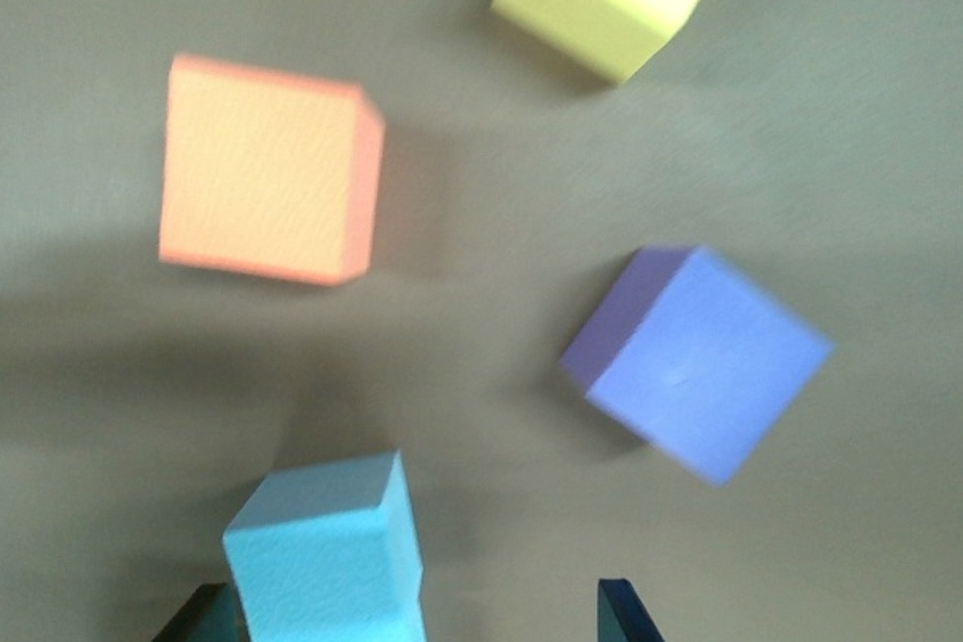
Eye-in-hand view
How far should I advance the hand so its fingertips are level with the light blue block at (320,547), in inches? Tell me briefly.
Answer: Approximately 2.1 inches.
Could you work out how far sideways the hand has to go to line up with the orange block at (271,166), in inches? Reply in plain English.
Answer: Roughly 1.9 inches to the left for the orange block at (271,166).
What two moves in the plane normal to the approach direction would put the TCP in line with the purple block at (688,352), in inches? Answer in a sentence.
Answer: The move is 3.5 inches to the right and 2.3 inches up.
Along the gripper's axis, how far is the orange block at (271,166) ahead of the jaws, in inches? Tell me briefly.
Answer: Roughly 1.7 inches ahead of the tips.
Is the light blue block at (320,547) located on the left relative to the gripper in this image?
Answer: Yes.
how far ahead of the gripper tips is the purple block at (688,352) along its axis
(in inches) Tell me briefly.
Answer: About 2.0 inches.
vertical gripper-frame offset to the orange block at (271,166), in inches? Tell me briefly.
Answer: 4.7 inches up in the wrist view.
